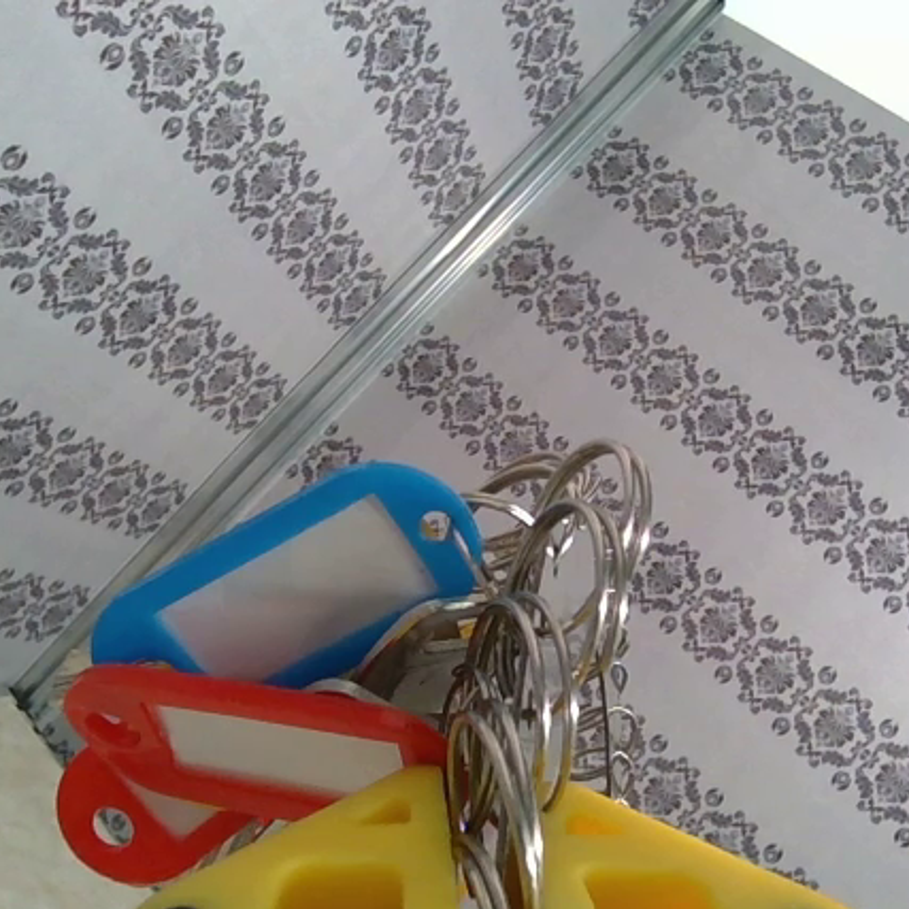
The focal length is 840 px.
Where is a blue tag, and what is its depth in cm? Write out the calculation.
Pixel: (301, 575)
Opposite edges: (172, 667), (462, 500)
Span in the image = √((462 - 172)² + (667 - 500)²) = 335 px
Physical span ≈ 4.4 cm
Depth = focal length · physical span / span in the image = 840 · 4.4 / 335 = 11.0 cm
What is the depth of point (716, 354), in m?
0.747
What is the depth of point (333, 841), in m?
0.075
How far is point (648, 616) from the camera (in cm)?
71.6
